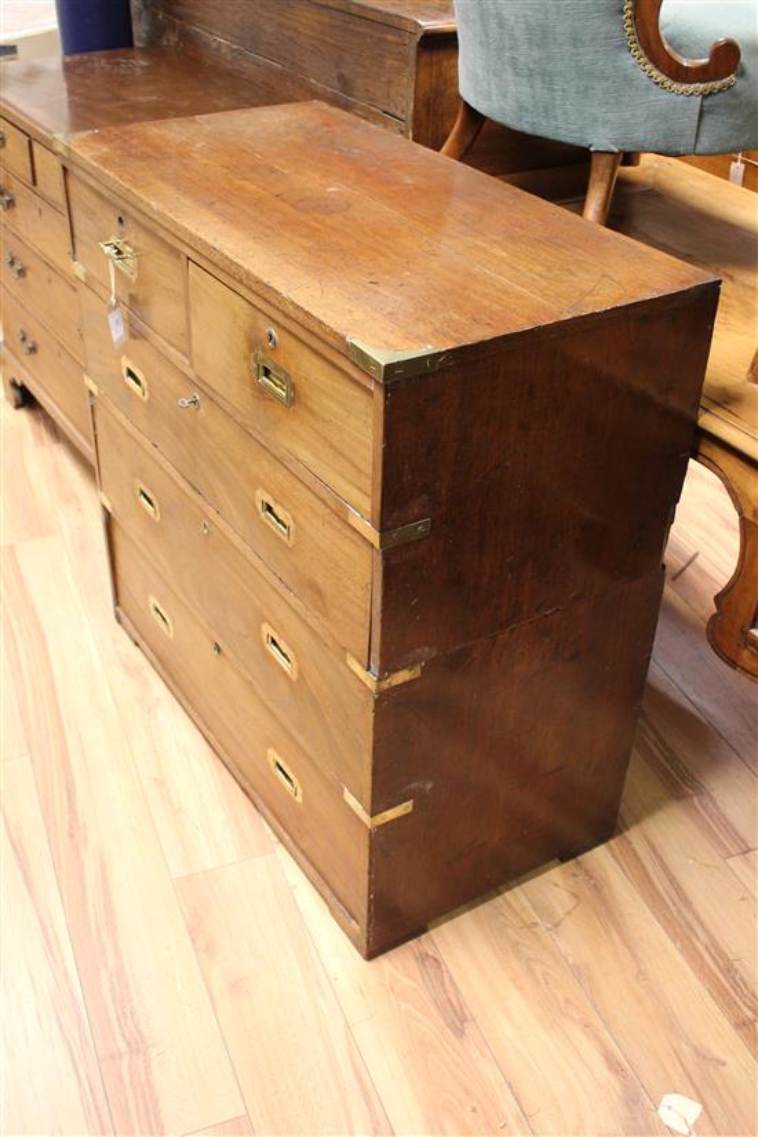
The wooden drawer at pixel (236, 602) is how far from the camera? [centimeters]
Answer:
285.0 centimeters.
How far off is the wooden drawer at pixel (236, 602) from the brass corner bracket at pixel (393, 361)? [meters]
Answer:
0.759 meters.
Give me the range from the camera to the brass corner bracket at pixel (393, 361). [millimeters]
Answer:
2205 millimeters.
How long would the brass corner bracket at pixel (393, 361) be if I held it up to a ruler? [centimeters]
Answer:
11.2 centimeters.
